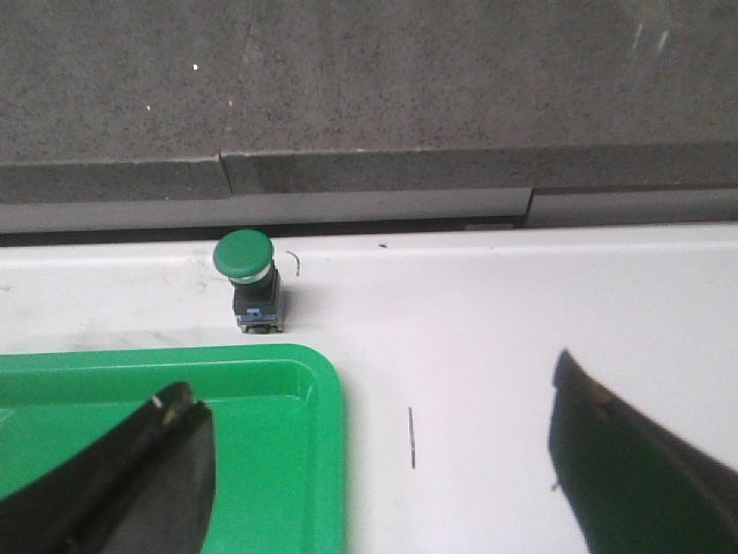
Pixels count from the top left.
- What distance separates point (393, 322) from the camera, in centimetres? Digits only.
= 41.1
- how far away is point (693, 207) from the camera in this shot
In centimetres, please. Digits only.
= 45.3
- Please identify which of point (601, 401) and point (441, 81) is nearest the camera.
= point (601, 401)
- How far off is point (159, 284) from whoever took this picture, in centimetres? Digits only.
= 43.8
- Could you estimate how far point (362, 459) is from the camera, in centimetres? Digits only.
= 35.0
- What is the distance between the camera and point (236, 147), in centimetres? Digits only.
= 39.3
